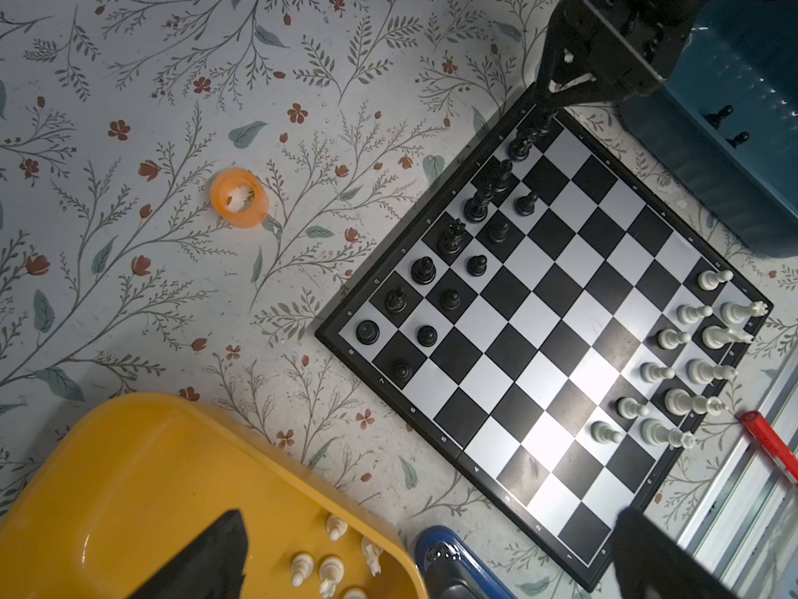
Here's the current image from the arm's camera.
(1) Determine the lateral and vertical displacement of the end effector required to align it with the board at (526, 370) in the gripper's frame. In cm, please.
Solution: right 8.1cm, down 8.3cm
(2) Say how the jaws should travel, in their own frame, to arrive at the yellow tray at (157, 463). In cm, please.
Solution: left 19.9cm, down 12.7cm, forward 14.3cm
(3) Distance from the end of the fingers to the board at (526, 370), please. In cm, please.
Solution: 22.1cm
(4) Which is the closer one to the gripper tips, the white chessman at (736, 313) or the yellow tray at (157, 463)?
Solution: the yellow tray
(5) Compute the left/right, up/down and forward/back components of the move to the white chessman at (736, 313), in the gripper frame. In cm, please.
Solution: right 26.4cm, down 5.1cm, forward 21.9cm
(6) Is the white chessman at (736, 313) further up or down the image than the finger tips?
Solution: up
